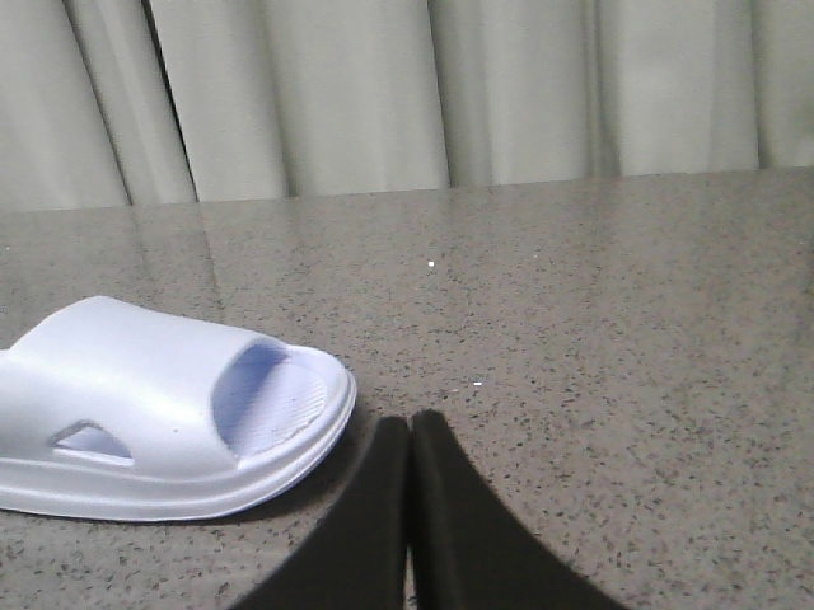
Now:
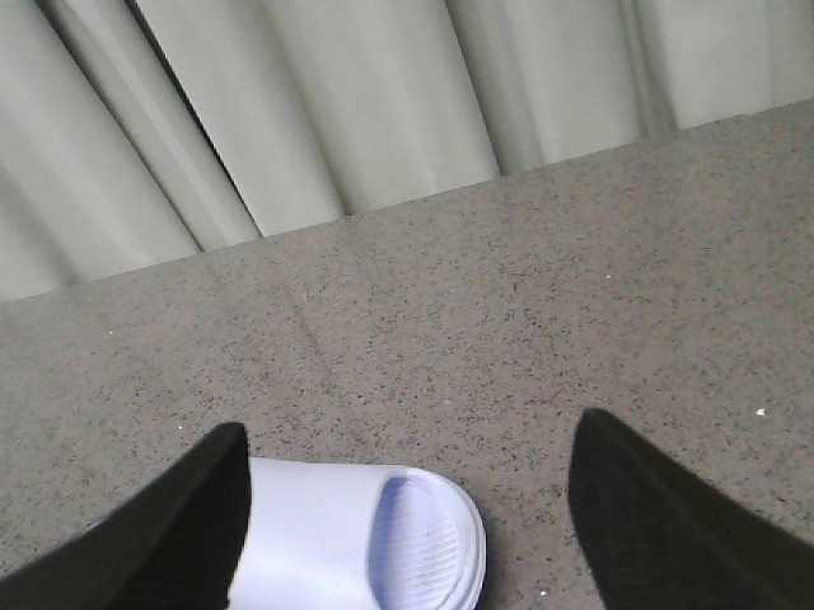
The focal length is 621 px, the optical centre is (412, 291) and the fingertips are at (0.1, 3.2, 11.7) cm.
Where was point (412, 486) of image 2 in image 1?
[290, 363]
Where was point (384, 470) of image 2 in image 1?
[262, 337]
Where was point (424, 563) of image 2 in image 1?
[281, 421]
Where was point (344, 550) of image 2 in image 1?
[192, 377]
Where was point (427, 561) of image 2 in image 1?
[286, 419]
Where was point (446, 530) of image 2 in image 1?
[315, 391]
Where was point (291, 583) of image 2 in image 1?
[119, 394]
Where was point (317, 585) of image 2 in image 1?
[150, 401]
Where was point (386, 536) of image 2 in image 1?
[250, 397]
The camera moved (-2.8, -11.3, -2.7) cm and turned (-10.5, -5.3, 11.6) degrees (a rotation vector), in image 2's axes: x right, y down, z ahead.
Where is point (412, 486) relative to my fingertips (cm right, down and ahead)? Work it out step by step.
Match in image 1: (290, 363)
Lens distortion: small
With the camera's turn undone = (290, 363) rotated by (10.5, 5.3, -11.6) degrees = (354, 266)
Shift in y = 266 - 486 = -220 px
Pixels from centre = 266 - 291 = -25 px
Depth = (focal length × move down - pixels from centre × move ahead) / shift = (621 × (-11.3) - (-25) × (-2.7)) / (-220) = (-7017.3 - 67.5) / (-220) = -7084.8 / (-220) = 32.2 cm
Right of the camera = (x - centre x) × depth / focal length = (412 - 412) × 32.2 / 621 = 0.0 cm
Down from the camera = (y - centre y) × depth / focal length = (486 - 291) × 32.2 / 621 = 10.1 cm
Offset = (right, down, depth) - fingertips = (0.0, 10.1, 32.2) - (0.1, 3.2, 11.7) = (-0.1, 6.9, 20.5) cm
Would the fingertips close on that exact spot? no
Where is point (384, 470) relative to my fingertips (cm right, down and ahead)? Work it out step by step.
Match in image 1: (262, 337)
Lens distortion: small
With the camera's turn undone = (262, 337) rotated by (10.5, 5.3, -11.6) degrees = (322, 247)
Shift in y = 247 - 470 = -223 px
Pixels from centre = 247 - 291 = -44 px
Depth = (focal length × move down - pixels from centre × move ahead) / shift = (621 × (-11.3) - (-44) × (-2.7)) / (-223) = (-7017.3 - 118.8) / (-223) = -7136.1 / (-223) = 32.0 cm
Right of the camera = (x - centre x) × depth / focal length = (384 - 412) × 32.0 / 621 = -1.4 cm
Down from the camera = (y - centre y) × depth / focal length = (470 - 291) × 32.0 / 621 = 9.2 cm
Offset = (right, down, depth) - fingertips = (-1.4, 9.2, 32.0) - (0.1, 3.2, 11.7) = (-1.5, 6.0, 20.3) cm
Would the fingertips close on that exact spot? no
